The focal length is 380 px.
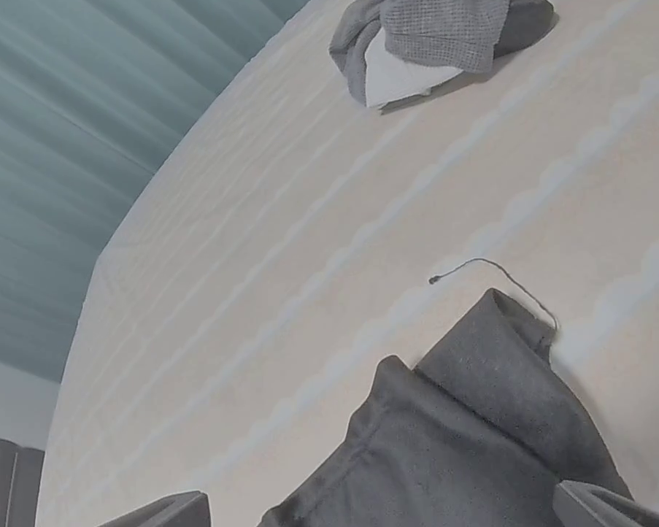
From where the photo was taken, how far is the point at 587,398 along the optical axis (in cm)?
12.5

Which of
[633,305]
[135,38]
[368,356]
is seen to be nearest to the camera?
[633,305]

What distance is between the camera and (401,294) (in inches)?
8.75

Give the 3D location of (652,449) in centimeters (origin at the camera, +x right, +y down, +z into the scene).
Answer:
(11.7, 6.5, 9.8)

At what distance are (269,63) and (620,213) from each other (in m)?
0.877

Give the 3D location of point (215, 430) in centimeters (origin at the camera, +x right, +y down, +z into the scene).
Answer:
(-9.7, 13.5, 29.1)

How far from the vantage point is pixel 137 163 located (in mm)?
1507

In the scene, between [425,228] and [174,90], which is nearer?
[425,228]

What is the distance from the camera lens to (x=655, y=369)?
110 millimetres

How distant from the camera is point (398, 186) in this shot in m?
0.275

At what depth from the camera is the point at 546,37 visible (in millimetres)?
243

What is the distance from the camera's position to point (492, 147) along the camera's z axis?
0.747 feet

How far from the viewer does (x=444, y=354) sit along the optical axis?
0.161 metres

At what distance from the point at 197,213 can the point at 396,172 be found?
421 millimetres

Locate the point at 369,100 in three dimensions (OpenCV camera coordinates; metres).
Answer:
(0.034, -0.149, 0.334)

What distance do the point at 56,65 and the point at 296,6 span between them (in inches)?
35.95

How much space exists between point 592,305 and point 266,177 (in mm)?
394

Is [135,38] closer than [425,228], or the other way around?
[425,228]

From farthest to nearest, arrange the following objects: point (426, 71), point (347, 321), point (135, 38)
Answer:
point (135, 38) → point (426, 71) → point (347, 321)

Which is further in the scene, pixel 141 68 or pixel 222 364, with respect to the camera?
pixel 141 68

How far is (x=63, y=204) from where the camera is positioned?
1.525 m

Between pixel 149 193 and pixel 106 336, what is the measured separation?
58.7 centimetres

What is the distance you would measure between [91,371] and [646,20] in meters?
0.948
